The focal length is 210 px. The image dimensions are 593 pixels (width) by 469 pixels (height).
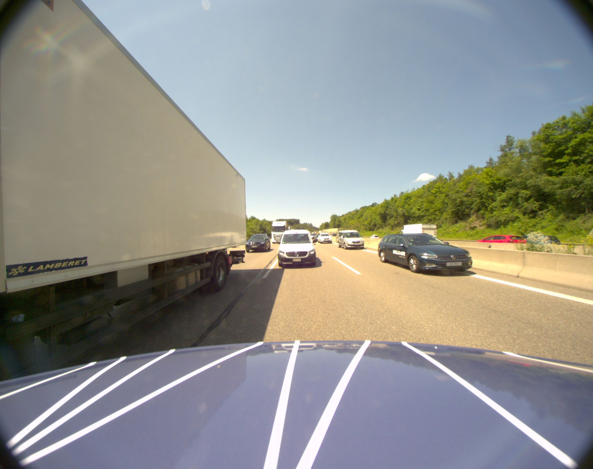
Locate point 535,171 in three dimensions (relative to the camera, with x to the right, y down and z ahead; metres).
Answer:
(38.05, -10.40, 33.27)

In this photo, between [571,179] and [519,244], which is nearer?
[519,244]

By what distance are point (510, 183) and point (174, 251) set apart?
50.6 m

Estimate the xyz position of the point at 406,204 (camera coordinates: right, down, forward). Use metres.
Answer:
(34.94, -10.45, 66.71)

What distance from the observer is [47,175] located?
1799 mm

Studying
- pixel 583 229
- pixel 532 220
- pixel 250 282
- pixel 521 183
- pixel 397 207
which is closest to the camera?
pixel 250 282

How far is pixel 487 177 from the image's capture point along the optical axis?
43656 millimetres

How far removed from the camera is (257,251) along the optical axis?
21.2 m

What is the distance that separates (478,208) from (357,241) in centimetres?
4178

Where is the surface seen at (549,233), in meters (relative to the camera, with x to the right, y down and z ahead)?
(32.00, -0.38, 26.50)

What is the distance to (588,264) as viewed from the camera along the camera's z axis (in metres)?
4.91

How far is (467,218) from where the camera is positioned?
4609cm

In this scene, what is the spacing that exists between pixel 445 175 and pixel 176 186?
91826mm

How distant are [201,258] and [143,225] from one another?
72.2 inches

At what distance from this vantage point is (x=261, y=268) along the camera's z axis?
33.6 ft

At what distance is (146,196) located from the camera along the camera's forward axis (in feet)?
9.87

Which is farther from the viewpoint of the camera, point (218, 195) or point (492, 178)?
point (492, 178)

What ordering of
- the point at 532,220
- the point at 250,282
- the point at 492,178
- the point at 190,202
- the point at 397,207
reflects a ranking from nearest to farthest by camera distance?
1. the point at 190,202
2. the point at 250,282
3. the point at 532,220
4. the point at 492,178
5. the point at 397,207

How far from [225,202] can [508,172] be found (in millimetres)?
46926

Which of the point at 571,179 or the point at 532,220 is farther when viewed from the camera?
the point at 532,220

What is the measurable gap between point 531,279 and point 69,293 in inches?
384

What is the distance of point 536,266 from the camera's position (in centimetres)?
597

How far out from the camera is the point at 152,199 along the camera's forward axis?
312 cm
